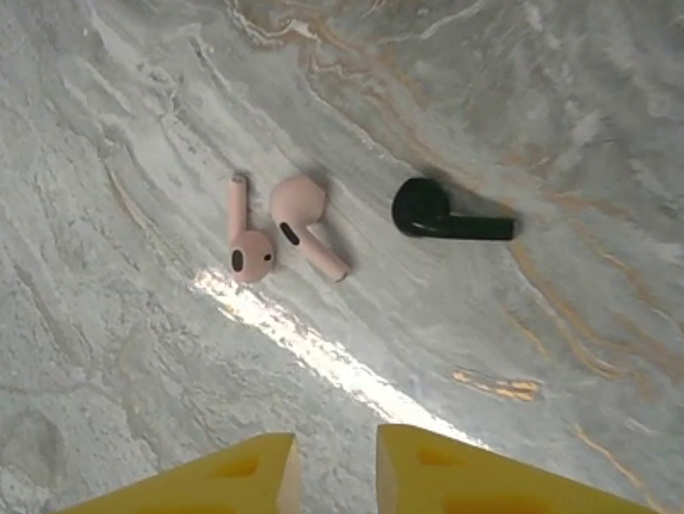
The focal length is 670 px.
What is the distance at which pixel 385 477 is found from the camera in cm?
8.3

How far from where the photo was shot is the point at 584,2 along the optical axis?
0.162m

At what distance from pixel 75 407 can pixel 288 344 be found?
95 mm

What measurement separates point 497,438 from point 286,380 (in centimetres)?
6.5

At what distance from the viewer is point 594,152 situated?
0.166 m

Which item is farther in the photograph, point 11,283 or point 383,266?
point 11,283

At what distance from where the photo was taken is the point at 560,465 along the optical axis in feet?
0.592

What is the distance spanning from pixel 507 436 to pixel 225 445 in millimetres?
93

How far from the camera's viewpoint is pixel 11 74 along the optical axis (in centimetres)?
24.1

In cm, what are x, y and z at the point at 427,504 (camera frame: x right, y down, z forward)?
(0.9, 2.5, 7.1)

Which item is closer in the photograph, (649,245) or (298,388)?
(649,245)

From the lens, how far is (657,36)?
6.17 inches

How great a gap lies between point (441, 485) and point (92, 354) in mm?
195

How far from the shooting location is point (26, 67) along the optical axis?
9.35 inches

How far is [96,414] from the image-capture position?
0.802 feet

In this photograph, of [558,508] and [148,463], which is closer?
[558,508]

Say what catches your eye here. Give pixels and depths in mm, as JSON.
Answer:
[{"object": "marble table", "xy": [667, 53], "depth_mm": 156}, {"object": "black earbud", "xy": [443, 211], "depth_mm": 177}]

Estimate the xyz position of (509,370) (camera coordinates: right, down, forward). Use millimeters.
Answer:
(45, 30, 182)
